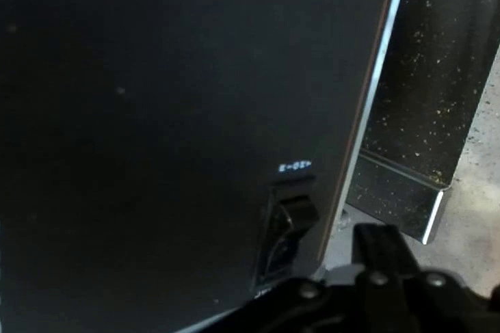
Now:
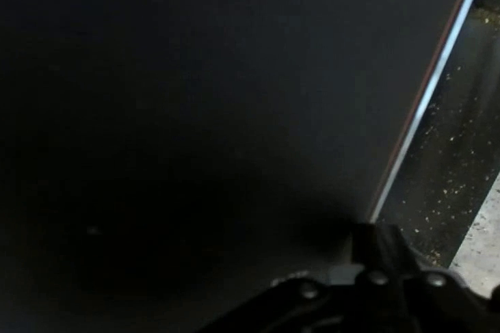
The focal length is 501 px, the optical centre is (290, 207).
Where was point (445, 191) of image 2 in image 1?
[438, 111]
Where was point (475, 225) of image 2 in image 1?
[470, 139]
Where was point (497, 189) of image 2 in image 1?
[486, 101]
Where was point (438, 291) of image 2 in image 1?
on the gripper
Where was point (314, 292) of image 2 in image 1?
on the gripper
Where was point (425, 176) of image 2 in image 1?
[418, 102]
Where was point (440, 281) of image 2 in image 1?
on the gripper
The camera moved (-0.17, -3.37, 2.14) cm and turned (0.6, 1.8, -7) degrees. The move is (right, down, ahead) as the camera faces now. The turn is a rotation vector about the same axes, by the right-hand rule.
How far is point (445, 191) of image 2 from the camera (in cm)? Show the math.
Match in image 1: (438, 111)
Lens distortion: small
Corrected for the turn = (438, 111) rotated by (-0.6, -1.8, 7) degrees = (431, 135)
Shift in y = 135 - 191 = -56 px
Pixels from centre = 135 - 207 = -72 px
Depth = (focal length × move down - pixels from centre × move ahead) / shift = (501 × (-3.37) - (-72) × 2.14) / (-56) = (-1688.37 - (-154.08)) / (-56) = -1534.29 / (-56) = 27.4 cm
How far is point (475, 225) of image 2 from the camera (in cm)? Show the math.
Match in image 1: (470, 139)
Lens distortion: small
Corrected for the turn = (470, 139) rotated by (-0.6, -1.8, 7) degrees = (459, 166)
Shift in y = 166 - 225 = -59 px
Pixels from centre = 166 - 207 = -41 px
Depth = (focal length × move down - pixels from centre × move ahead) / shift = (501 × (-3.37) - (-41) × 2.14) / (-59) = (-1688.37 - (-87.74)) / (-59) = -1600.63 / (-59) = 27.1 cm
